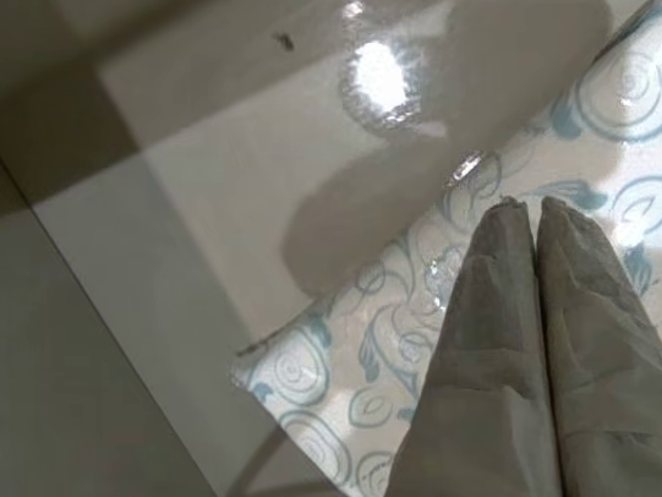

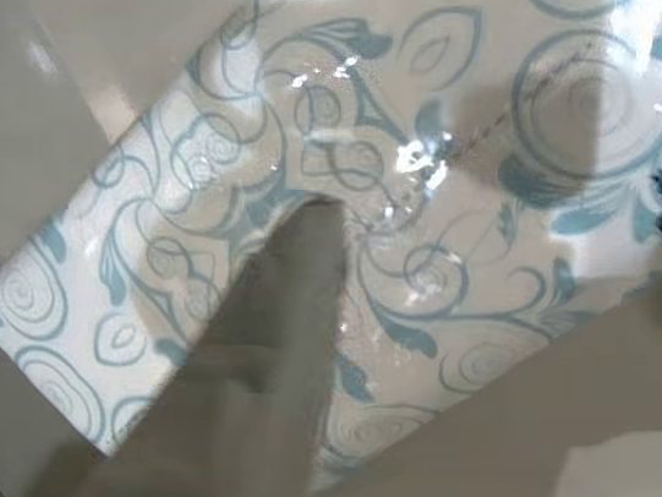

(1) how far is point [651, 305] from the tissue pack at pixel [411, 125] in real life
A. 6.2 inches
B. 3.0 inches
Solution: B
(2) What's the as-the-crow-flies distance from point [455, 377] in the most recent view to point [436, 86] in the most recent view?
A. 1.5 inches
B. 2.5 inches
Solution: B
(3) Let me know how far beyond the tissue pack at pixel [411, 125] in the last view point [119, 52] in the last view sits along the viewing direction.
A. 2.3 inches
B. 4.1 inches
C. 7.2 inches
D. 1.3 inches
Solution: A
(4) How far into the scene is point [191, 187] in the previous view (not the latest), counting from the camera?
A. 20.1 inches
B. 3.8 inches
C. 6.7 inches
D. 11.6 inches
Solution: D
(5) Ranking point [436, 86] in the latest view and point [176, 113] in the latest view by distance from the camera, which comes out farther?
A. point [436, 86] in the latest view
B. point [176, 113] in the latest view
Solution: B
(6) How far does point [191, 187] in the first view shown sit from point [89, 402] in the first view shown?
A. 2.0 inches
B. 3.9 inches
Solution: B
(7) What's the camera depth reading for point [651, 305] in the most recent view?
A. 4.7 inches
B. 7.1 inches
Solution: B
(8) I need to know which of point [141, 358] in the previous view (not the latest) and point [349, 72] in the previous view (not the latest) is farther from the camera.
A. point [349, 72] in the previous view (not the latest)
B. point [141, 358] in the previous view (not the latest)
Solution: B
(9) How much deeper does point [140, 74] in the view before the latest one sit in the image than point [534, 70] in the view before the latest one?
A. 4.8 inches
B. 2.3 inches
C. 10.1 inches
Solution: B
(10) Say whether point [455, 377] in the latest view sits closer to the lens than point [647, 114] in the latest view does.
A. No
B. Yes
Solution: A
